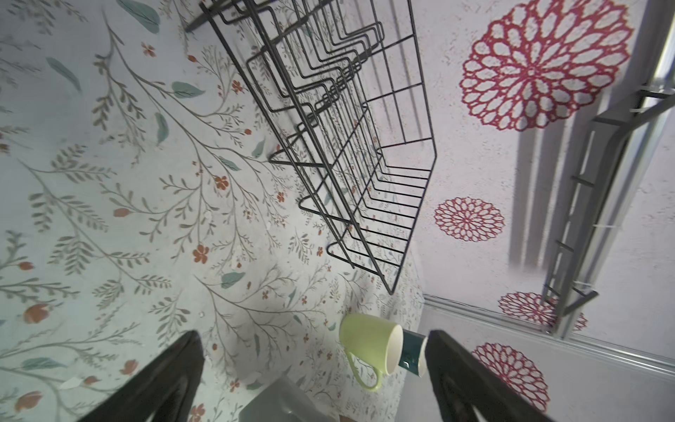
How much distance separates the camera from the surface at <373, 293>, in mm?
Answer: Roughly 592 mm.
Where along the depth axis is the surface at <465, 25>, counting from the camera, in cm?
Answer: Roughly 40.4 cm.
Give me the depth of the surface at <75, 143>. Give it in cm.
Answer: Roughly 17.6 cm.
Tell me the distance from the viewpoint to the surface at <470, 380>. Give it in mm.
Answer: Roughly 69 mm.
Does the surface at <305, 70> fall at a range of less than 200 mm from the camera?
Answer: No.
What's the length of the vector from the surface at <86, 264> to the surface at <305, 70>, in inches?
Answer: Roughly 13.3 in.
